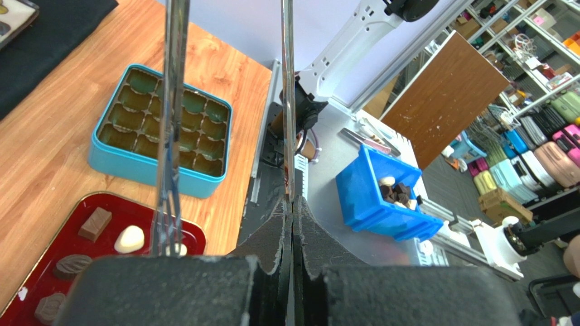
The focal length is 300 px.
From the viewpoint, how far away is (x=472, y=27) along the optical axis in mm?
4171

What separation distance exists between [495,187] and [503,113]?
0.966m

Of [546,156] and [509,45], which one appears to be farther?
[509,45]

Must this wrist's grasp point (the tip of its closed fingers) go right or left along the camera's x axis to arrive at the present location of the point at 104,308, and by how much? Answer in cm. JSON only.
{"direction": "left", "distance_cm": 1.8}

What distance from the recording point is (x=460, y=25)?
14.146 ft

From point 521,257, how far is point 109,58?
3.769ft

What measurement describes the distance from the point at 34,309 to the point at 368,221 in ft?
1.693

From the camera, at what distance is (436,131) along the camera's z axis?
2.546 m

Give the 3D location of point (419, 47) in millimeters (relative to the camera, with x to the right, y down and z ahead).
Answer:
(337, -320, 787)

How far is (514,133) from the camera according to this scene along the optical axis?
3.537 m

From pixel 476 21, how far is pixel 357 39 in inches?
189.61

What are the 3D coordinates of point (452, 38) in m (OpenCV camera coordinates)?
(1.160, -0.929, 2.129)

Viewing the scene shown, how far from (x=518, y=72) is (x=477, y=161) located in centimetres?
142.4

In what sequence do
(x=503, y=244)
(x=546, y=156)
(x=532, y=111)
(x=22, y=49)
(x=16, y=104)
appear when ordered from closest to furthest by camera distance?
(x=16, y=104)
(x=22, y=49)
(x=503, y=244)
(x=546, y=156)
(x=532, y=111)

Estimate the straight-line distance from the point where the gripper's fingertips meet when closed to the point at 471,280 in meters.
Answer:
0.120

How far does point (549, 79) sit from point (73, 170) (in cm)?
487.0

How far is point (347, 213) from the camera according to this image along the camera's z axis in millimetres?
631

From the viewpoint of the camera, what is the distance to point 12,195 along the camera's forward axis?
0.335 metres

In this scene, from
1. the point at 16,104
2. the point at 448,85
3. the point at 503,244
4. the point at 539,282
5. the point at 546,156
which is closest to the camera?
the point at 16,104

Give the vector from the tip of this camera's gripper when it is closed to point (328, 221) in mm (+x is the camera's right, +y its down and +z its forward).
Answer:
(71, 96, 457)

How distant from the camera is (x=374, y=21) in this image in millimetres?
454

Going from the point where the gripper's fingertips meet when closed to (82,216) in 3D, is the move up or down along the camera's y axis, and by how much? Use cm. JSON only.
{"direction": "down", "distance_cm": 4.3}

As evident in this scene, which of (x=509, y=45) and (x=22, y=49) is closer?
(x=22, y=49)

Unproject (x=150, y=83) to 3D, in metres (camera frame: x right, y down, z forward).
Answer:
(-0.242, -0.138, 0.491)

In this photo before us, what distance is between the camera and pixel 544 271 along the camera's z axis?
124.65 inches

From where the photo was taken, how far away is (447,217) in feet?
2.870

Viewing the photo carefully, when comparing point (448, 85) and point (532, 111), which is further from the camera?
point (532, 111)
